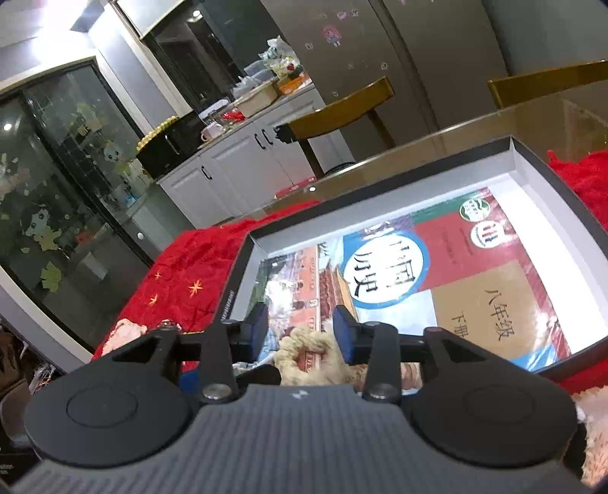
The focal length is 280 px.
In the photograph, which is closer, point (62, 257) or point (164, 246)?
point (62, 257)

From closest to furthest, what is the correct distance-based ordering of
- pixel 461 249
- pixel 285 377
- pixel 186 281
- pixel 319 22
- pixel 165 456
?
pixel 165 456 < pixel 285 377 < pixel 461 249 < pixel 186 281 < pixel 319 22

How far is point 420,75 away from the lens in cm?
102.7

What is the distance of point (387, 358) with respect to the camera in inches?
2.77

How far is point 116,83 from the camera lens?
5.756 ft

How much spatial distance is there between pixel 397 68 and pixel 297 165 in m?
0.915

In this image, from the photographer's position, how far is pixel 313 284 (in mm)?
271

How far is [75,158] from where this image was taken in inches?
55.70

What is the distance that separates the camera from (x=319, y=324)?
231mm

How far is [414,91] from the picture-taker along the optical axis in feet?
3.546

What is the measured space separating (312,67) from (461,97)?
2.348 feet

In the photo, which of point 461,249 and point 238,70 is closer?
point 461,249

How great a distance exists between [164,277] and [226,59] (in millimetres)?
1983

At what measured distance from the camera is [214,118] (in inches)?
71.64

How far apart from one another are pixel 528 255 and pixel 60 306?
1830 millimetres

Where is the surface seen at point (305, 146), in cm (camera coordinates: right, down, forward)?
(2.0, -37.0, 106.7)

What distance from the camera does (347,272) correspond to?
0.849 ft

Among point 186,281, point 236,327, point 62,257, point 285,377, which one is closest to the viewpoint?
point 236,327

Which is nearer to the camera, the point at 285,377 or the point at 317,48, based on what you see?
the point at 285,377

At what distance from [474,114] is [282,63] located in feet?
3.909

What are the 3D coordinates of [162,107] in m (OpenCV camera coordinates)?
(-1.145, -1.105, 1.950)

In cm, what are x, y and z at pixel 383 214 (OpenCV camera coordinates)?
(8.6, -2.8, 28.6)

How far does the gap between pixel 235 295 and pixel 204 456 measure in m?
0.259
